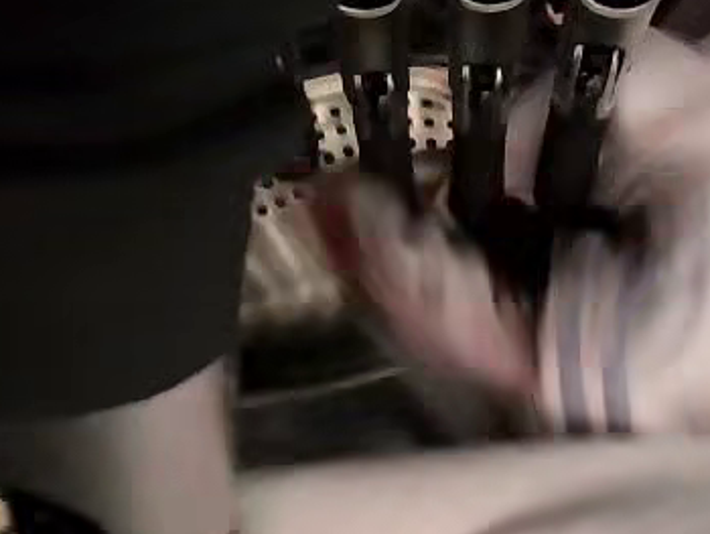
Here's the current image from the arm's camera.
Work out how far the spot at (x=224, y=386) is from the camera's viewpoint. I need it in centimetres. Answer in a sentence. Seen from the camera, the spot at (x=224, y=386) lies at a depth of 7.4 cm.
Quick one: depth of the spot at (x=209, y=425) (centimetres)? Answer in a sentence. In this image, the depth of the spot at (x=209, y=425) is roughly 7.4 cm.
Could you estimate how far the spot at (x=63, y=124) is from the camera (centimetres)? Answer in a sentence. Measured from the camera, the spot at (x=63, y=124) is 5.1 cm away.
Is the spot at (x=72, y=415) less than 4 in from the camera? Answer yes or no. Yes.
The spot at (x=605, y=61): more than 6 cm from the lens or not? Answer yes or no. Yes.
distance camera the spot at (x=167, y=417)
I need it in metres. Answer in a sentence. Seen from the camera, the spot at (x=167, y=417) lies at a depth of 0.069 m.
